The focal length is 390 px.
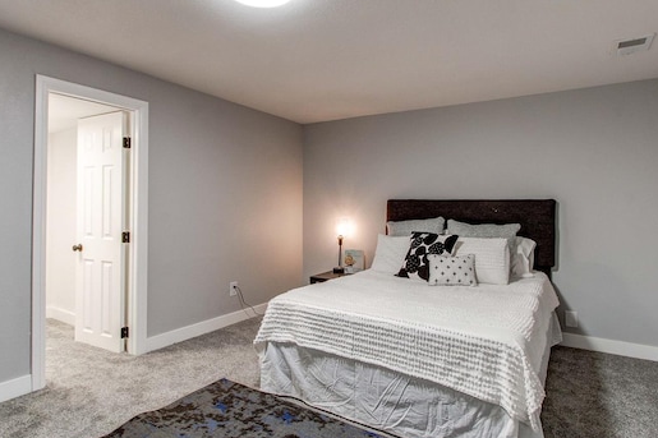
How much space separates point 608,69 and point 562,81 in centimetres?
34

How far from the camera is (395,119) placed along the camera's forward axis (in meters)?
4.41

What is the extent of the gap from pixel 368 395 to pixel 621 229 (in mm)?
2665

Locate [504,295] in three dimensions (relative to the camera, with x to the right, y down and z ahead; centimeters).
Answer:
(121, 52, 268)

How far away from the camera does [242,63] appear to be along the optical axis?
2.98 meters

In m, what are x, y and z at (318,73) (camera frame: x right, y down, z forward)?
(-0.08, -1.19, 3.17)

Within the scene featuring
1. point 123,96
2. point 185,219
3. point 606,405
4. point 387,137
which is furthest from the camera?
point 387,137

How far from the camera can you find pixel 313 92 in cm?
370

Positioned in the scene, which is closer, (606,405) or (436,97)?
(606,405)

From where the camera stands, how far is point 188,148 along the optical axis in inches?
145

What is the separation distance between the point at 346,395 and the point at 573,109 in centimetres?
312

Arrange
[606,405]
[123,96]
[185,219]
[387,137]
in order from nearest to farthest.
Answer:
[606,405] → [123,96] → [185,219] → [387,137]

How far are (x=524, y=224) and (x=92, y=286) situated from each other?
396cm

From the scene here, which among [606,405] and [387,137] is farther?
[387,137]

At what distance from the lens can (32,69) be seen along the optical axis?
2.60 metres

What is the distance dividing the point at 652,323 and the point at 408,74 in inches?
113

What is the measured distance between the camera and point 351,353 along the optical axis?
226 centimetres

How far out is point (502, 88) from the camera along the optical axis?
11.4 feet

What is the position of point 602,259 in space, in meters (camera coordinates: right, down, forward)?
(2.39, 0.35, 3.38)

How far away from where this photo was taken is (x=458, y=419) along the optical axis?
77.7 inches

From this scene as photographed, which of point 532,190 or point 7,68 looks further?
point 532,190

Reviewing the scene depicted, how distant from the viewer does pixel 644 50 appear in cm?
260

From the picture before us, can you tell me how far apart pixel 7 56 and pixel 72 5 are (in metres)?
0.70
